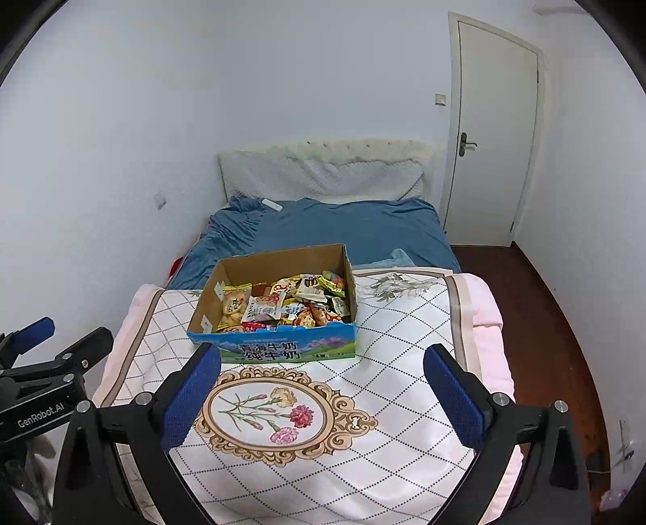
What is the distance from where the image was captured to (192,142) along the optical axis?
124.0cm

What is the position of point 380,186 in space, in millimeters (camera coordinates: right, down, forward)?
(395, -573, 1601)

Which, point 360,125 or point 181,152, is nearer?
point 181,152

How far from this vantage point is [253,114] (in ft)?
4.617

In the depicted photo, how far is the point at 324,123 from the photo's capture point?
144.5 cm

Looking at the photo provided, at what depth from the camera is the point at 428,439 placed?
300mm

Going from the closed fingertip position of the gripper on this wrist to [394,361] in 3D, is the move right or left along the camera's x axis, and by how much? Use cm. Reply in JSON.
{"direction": "right", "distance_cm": 12.5}

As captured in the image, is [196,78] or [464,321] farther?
[196,78]

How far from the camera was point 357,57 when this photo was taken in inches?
44.43

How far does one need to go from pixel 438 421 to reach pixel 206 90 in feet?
6.538

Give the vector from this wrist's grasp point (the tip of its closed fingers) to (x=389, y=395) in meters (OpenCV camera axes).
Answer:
(0.112, 0.175, 0.249)

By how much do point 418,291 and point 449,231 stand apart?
168.7cm

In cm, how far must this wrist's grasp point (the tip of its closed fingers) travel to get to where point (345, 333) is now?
30.1

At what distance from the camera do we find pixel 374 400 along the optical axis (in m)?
0.389

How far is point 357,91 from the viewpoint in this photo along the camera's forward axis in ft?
4.213

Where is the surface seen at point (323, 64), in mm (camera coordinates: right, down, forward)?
(3, -1306, 1182)

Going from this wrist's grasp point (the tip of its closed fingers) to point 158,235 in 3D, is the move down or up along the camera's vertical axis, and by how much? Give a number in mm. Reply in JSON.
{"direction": "up", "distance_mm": 216}

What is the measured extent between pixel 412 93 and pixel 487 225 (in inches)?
50.10

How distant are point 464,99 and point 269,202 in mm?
1575

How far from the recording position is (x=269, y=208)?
165.4cm

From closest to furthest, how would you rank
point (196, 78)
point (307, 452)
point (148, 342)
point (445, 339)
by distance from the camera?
1. point (307, 452)
2. point (445, 339)
3. point (148, 342)
4. point (196, 78)

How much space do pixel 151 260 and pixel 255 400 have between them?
0.960m

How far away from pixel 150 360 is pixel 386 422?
21.30 inches

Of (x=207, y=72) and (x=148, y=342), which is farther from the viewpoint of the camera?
(x=207, y=72)

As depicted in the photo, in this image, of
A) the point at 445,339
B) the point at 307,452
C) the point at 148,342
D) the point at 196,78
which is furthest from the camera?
the point at 196,78

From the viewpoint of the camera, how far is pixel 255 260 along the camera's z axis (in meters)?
0.612

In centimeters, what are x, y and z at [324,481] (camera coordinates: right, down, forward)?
(0.3, 30.7, 26.8)
